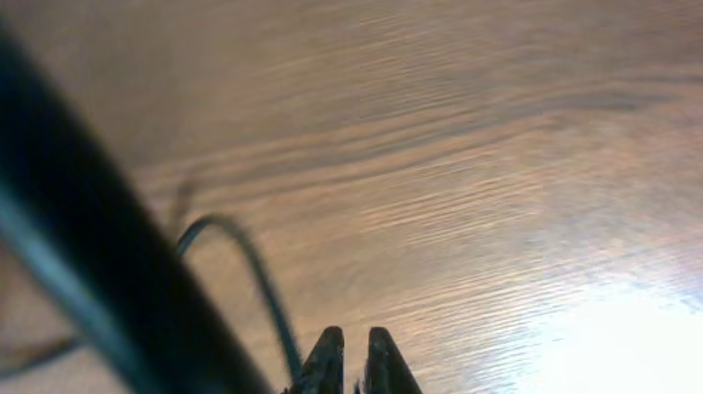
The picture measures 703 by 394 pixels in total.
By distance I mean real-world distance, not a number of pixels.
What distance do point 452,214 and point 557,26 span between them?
0.386 ft

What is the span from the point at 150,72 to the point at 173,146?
1.69 inches

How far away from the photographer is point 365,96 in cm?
24.7

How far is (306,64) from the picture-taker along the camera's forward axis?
0.816 ft

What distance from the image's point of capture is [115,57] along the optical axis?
9.90 inches

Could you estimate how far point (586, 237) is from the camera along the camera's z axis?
240mm

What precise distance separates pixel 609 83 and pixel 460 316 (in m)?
0.147

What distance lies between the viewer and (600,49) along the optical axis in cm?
24.6

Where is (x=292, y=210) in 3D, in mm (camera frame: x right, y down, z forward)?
(-31, 7, 244)

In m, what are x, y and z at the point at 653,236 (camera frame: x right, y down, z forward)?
(0.158, 0.021, 0.239)

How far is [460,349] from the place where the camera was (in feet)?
0.781

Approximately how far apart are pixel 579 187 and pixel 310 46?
0.161m

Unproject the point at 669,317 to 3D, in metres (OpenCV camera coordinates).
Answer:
(0.164, 0.062, 0.237)

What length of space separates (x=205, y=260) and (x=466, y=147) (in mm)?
150

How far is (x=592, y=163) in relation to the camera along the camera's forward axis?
0.795 ft

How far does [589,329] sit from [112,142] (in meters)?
0.269

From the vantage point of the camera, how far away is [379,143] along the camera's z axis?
0.245m

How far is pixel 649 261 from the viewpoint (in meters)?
0.239
